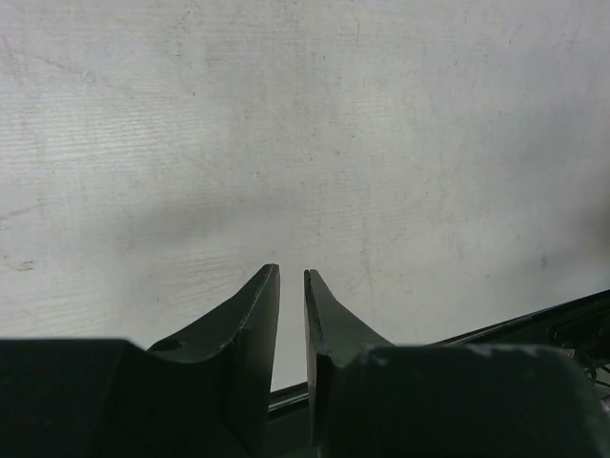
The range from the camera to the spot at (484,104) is 35.8 centimeters.
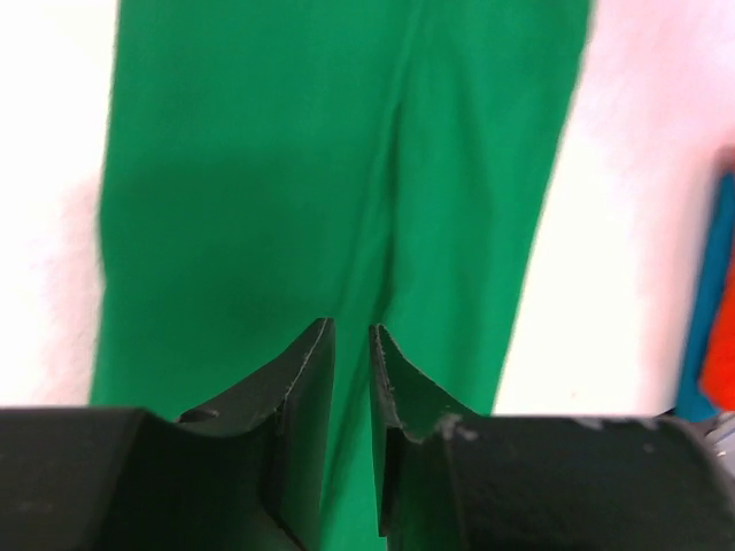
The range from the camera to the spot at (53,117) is 15.7 centimeters.
